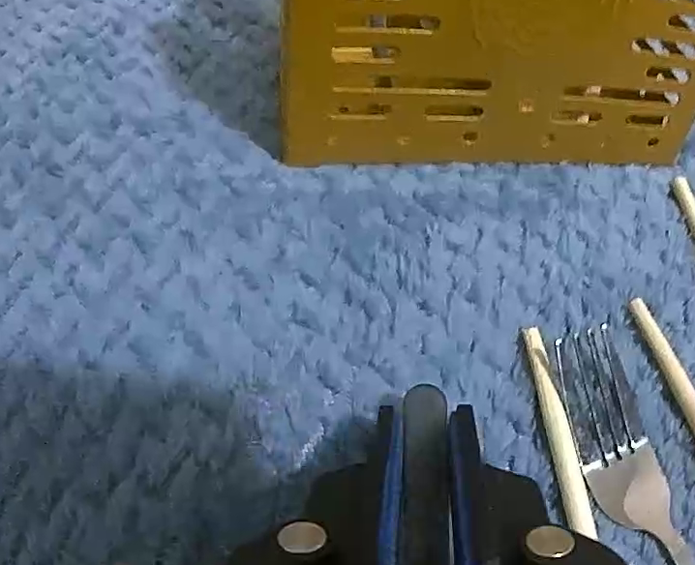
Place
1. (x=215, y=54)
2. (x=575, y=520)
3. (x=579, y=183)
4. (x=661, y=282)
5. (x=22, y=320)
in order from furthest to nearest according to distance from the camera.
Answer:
1. (x=215, y=54)
2. (x=579, y=183)
3. (x=661, y=282)
4. (x=22, y=320)
5. (x=575, y=520)

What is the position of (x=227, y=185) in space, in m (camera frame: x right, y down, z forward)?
(-0.038, -0.031, 0.186)

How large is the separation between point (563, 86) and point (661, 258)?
0.217 feet

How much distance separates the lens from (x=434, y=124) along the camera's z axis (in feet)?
0.608

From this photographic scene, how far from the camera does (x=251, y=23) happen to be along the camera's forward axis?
247mm

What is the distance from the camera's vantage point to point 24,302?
0.155 m

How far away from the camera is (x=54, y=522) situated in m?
0.121

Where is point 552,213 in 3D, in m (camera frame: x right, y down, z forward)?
(0.067, -0.023, 0.188)

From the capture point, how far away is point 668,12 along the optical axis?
6.06 inches

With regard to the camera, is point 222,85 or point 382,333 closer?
point 382,333

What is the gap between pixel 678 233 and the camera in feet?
0.617

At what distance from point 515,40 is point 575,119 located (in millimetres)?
44

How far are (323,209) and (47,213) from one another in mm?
90

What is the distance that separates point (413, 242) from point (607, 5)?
94 mm

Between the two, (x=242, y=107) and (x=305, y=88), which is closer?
(x=305, y=88)

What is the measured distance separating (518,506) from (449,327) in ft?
0.254

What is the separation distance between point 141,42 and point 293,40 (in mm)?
114

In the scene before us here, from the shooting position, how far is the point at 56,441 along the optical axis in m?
0.133

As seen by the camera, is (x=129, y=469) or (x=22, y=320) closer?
(x=129, y=469)

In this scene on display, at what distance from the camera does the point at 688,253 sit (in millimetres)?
182

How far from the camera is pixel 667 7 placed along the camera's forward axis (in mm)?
152

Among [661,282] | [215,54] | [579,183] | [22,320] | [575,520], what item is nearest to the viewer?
[575,520]

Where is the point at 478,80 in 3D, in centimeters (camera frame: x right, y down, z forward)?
(3.9, -6.2, 17.4)
